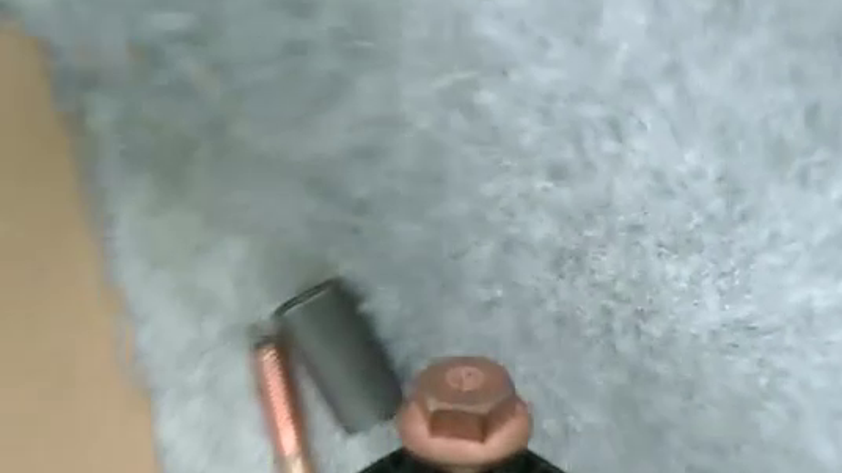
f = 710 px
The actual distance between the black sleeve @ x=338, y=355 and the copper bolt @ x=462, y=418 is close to 5 centimetres.
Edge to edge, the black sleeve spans 2 centimetres.
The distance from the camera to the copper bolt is 12 centimetres.
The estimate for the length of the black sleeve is 3 centimetres.
